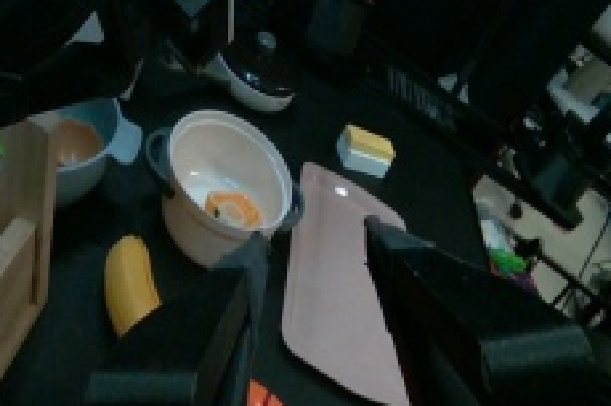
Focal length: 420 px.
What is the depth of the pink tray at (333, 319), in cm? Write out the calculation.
Actual size ~ 20.6 cm
Edge pixels: (339, 175), (345, 387)
Size in pixels = sqrt((345 - 339)**2 + (387 - 175)**2) = 212 px
Depth = focal length * actual size / size in pixels = 420 * 20.6 / 212 = 40.8 cm
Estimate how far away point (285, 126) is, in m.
0.529
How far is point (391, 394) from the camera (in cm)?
36.5
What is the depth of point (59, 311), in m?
0.277
